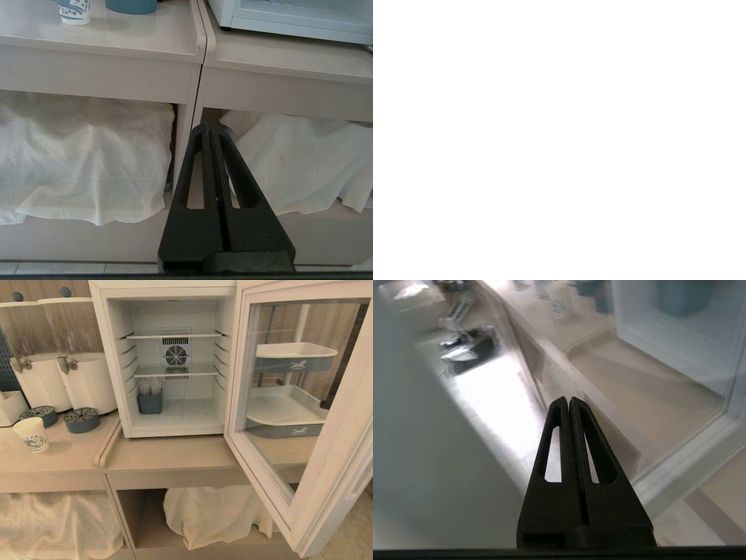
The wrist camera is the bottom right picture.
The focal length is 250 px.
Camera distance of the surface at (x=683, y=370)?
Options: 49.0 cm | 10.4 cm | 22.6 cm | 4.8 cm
49.0 cm
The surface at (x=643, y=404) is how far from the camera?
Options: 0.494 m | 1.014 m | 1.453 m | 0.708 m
0.494 m
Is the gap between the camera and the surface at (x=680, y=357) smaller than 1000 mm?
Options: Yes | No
Yes
